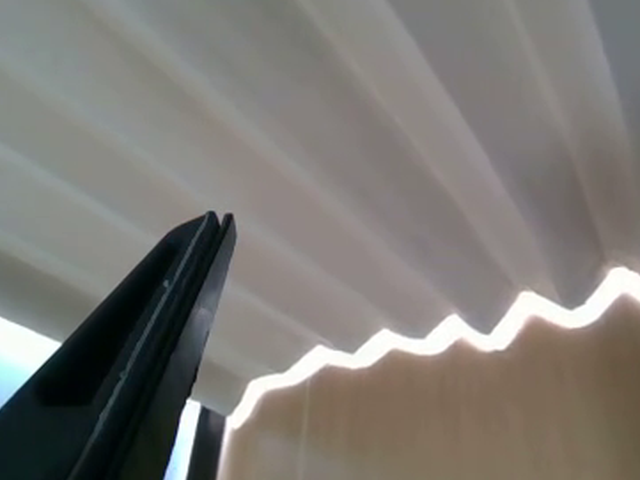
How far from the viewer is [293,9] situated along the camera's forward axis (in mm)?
587

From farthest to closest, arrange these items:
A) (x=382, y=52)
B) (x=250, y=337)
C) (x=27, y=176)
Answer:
(x=250, y=337) → (x=27, y=176) → (x=382, y=52)

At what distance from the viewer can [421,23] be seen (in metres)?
0.582

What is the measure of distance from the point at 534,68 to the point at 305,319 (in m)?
0.635

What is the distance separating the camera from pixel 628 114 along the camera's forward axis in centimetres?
65.6

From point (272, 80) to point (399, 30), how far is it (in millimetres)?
153

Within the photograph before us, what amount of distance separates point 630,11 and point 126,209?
27.01 inches

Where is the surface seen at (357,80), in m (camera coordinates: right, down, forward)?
(0.043, -0.179, 0.651)

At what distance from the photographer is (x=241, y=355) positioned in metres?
1.222

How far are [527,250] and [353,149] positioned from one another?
1.163ft

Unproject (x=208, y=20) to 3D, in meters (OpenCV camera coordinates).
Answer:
(-0.109, -0.221, 0.602)

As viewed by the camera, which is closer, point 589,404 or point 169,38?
point 169,38

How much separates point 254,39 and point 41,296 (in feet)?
2.244

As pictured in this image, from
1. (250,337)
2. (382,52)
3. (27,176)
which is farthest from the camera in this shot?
(250,337)

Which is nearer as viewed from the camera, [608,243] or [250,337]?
[608,243]

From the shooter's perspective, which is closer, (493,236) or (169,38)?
(169,38)

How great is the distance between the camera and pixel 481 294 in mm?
987

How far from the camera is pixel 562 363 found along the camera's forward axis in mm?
1002

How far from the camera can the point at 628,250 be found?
88.2 centimetres

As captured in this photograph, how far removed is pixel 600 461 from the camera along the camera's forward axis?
2.904 ft

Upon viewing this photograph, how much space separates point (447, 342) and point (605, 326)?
12.32 inches

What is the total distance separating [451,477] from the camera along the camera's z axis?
3.394ft

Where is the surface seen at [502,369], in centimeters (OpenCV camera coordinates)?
(35.1, 24.9, 106.9)
